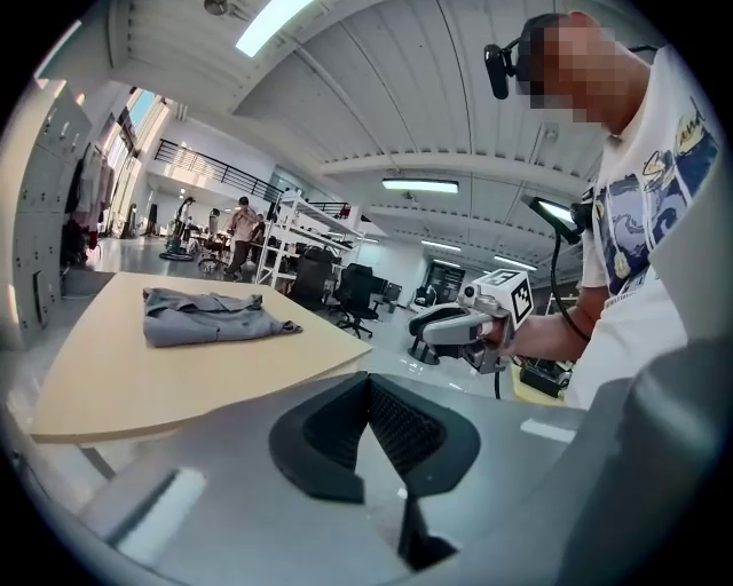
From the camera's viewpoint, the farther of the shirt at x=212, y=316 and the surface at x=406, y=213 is the surface at x=406, y=213.
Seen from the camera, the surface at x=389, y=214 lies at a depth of 426 centimeters.
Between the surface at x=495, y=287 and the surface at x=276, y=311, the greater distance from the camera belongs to the surface at x=276, y=311.
